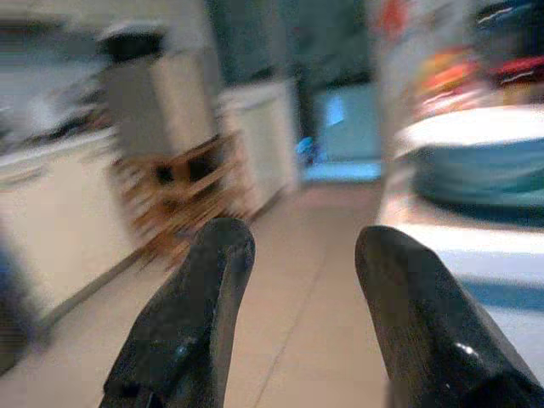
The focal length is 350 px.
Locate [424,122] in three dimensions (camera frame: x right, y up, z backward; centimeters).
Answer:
(18.9, 10.0, -43.5)

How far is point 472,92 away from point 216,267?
0.616 metres

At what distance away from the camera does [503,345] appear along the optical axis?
60 millimetres

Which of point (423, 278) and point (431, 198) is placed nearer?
point (423, 278)

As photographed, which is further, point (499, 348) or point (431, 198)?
point (431, 198)

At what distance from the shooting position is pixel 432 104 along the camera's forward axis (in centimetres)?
56.2

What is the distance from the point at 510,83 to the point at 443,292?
0.652m

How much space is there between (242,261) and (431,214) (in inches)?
10.23

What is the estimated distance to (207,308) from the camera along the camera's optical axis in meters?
0.062

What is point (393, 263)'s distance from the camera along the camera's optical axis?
7.9cm

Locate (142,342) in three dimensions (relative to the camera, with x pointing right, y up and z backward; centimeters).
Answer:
(-2.3, -2.4, -5.9)

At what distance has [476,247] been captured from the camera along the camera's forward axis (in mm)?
246

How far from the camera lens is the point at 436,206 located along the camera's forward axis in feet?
1.027

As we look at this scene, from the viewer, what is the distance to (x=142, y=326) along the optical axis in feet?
0.201

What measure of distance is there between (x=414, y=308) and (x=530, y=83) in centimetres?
65.7

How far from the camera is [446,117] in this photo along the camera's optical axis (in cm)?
43.9

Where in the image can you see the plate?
(480,171)

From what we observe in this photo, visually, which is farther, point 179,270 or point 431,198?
point 431,198
